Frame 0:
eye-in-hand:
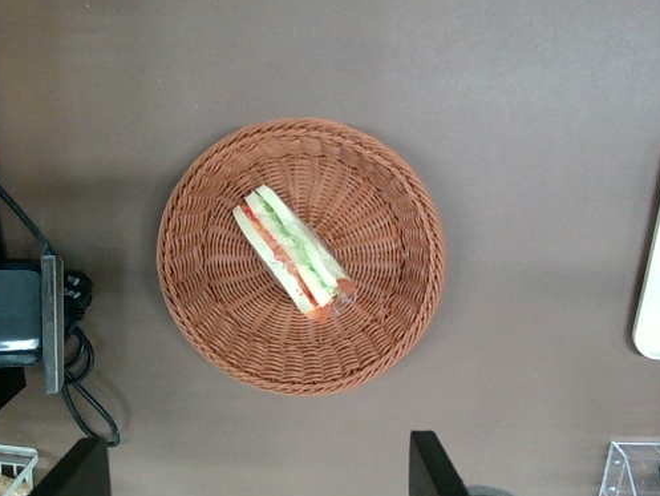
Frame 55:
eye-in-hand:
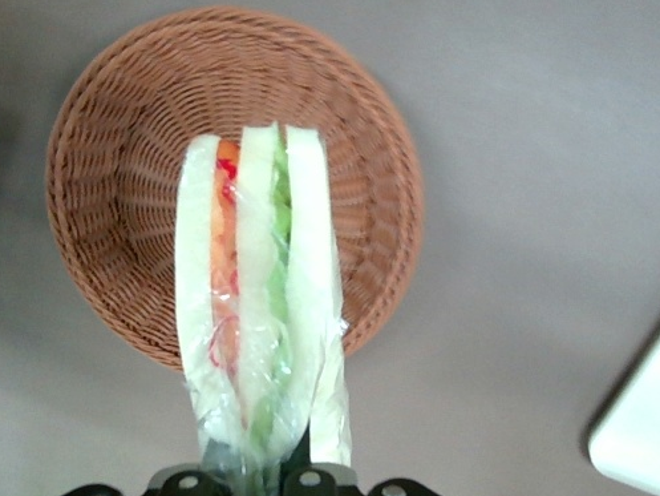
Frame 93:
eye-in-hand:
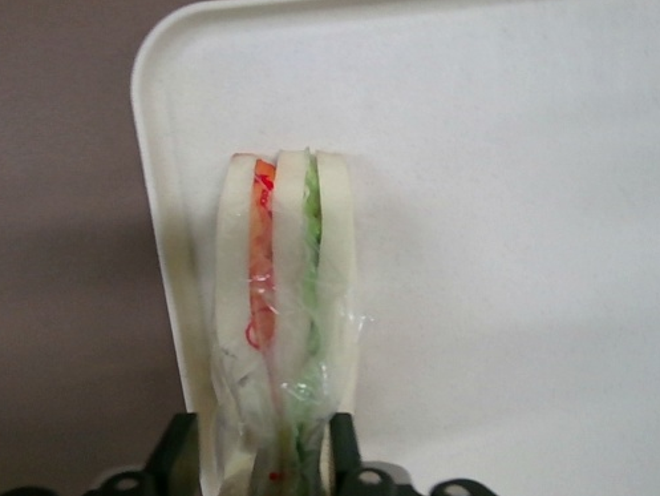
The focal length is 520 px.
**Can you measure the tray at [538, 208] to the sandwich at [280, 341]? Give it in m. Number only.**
0.131

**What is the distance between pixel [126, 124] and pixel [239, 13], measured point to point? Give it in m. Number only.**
0.065

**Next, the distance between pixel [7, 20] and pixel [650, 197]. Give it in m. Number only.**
0.278

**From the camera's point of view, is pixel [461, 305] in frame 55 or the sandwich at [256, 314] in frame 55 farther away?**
pixel [461, 305] in frame 55

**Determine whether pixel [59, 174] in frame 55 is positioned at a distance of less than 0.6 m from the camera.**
yes

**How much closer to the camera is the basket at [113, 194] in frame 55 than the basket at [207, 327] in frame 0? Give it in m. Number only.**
0.120

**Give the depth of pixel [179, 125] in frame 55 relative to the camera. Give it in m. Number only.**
0.420

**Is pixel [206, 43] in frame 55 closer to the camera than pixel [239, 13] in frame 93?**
no

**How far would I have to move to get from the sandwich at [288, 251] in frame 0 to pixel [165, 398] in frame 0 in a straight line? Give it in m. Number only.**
0.288

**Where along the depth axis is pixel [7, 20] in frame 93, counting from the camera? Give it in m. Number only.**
0.210

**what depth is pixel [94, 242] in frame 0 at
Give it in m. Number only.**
0.577

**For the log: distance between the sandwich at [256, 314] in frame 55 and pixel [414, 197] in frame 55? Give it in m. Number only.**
0.265

